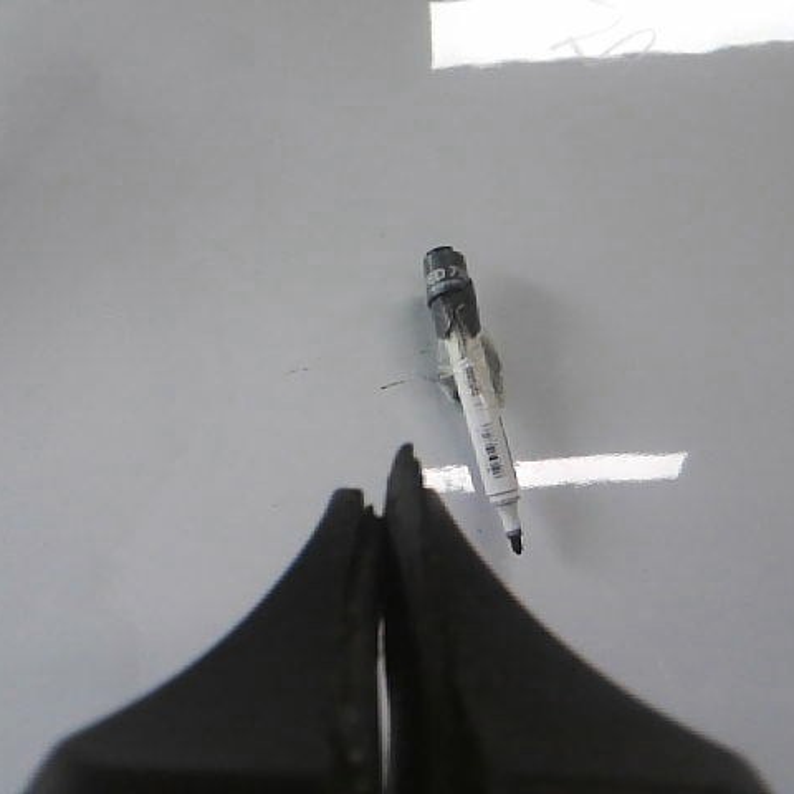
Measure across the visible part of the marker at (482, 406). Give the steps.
Real span ≈ 13.7 cm
Endpoints: (439, 247), (521, 550)
Span in the image = sqrt((521 - 439)^2 + (550 - 247)^2) = 314 px
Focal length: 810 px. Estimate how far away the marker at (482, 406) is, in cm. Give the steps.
Depth = focal length * real span / span in the image = 810 * 13.7 / 314 = 35.3 cm
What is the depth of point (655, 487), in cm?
36.8
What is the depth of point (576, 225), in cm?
39.9
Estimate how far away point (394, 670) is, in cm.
10.5
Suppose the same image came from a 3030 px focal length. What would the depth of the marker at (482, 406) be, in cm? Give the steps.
Depth = focal length * real span / span in the image = 3030 * 13.7 / 314 = 132.2 cm
